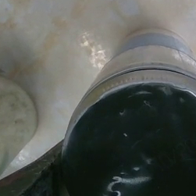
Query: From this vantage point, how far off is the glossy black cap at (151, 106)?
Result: 10.0 cm
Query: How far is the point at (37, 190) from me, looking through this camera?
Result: 9.4 cm
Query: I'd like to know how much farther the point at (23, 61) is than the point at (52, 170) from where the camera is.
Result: 15.4 cm
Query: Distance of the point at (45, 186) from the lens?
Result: 10.1 cm
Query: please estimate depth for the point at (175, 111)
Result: 9.9 cm
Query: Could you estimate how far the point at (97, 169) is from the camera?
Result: 10.8 cm
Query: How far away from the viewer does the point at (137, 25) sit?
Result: 23.9 cm
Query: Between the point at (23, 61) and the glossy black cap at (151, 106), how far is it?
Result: 17.7 cm
